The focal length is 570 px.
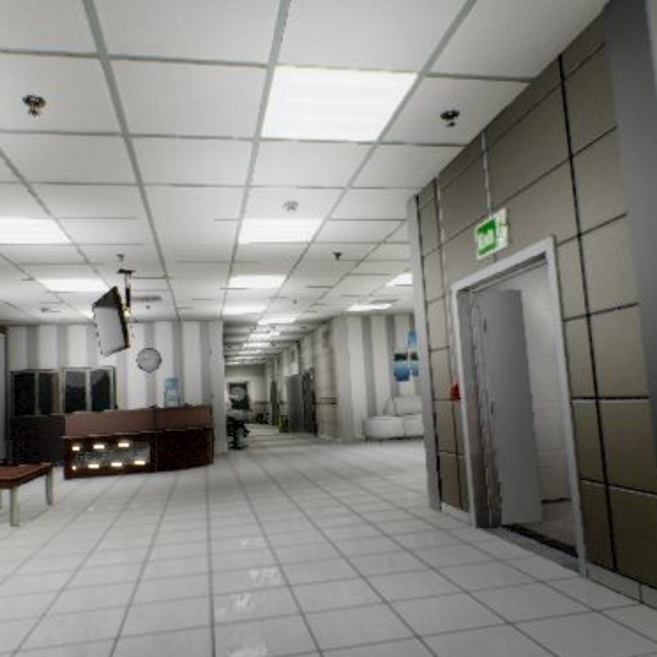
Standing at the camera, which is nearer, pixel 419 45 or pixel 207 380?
pixel 419 45

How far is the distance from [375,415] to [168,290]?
22.5 feet

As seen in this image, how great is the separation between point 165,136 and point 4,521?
4872 mm

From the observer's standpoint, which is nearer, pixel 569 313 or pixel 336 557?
pixel 569 313

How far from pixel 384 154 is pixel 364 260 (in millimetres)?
3921

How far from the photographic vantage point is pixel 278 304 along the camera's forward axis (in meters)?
12.4

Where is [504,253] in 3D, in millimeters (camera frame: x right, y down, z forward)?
(1338, -571, 4388)

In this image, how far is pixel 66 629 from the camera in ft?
10.1

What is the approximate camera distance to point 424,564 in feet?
13.0

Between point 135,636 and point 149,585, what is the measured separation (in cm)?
88

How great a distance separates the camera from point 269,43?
3.34 metres

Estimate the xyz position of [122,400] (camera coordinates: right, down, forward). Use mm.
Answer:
(-4984, 1733, 13445)

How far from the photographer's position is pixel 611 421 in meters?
3.30

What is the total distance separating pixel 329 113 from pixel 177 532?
13.1ft

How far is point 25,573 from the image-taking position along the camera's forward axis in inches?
167

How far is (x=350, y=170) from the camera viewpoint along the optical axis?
209 inches

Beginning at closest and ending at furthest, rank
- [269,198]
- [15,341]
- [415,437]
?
[269,198], [15,341], [415,437]

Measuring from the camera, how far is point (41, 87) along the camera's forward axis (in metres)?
3.61

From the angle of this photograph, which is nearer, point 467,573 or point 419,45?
point 419,45

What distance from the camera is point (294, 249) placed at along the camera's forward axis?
7949 mm

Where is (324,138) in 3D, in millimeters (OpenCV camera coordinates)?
(-45, -1533, 4611)

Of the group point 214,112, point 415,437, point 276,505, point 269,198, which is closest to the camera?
point 214,112

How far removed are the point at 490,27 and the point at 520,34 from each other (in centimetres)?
22
